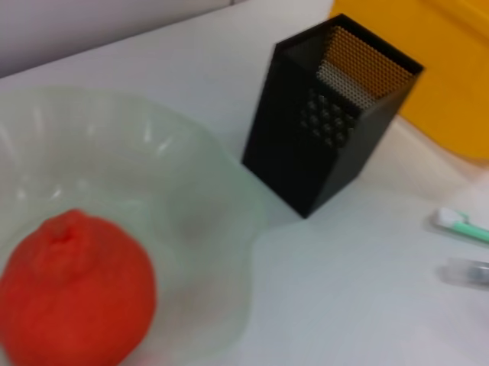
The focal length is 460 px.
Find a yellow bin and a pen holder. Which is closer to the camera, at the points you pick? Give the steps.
Yellow bin: pixel (444, 33), depth ≈ 37.2 cm
Pen holder: pixel (315, 123), depth ≈ 29.6 cm
Comparison: 29.6 < 37.2
Closer to the camera: pen holder
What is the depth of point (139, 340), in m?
0.244
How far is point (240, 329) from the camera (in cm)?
24.7
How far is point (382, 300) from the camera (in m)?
0.317
